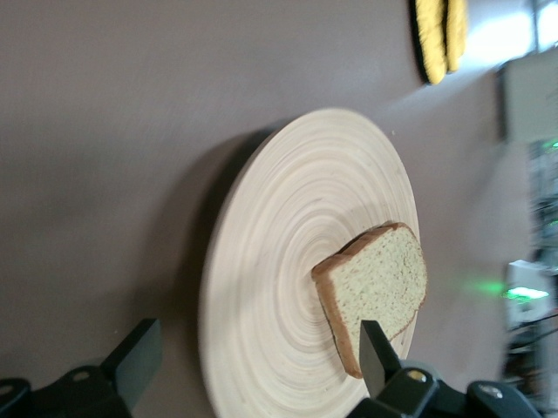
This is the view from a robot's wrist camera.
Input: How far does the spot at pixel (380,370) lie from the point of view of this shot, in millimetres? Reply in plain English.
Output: The depth of the spot at pixel (380,370) is 115 mm.
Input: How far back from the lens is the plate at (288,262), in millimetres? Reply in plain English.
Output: The plate at (288,262) lies at roughly 280 mm from the camera.
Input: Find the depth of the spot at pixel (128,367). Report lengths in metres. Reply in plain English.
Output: The range from the camera to the spot at pixel (128,367) is 0.12 m.
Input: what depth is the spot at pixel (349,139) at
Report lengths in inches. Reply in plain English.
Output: From the viewpoint of this photo, the spot at pixel (349,139) is 12 in away.
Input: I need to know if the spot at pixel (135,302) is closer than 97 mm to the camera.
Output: No.
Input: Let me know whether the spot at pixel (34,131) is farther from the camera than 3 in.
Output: Yes.
